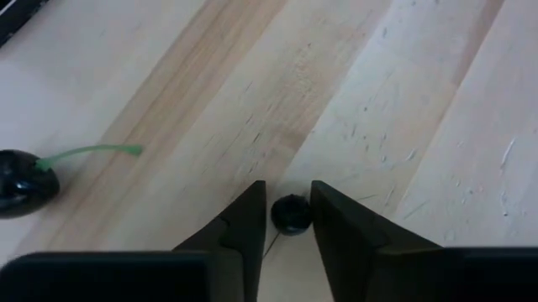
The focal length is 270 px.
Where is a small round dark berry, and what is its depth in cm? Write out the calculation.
Location: (291, 213)
Edges: (272, 221), (310, 209)
Apparent size = sqrt((310 - 272)**2 + (221 - 209)**2) = 40 px
True size ~ 1.5 cm
Distance = focal length * true size / apparent size = 270 * 1.5 / 40 = 10.1 cm
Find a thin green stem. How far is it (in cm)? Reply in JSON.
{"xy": [49, 160], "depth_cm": 10.7}
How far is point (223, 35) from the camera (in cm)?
12.3
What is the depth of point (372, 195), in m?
0.11
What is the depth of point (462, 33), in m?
0.12
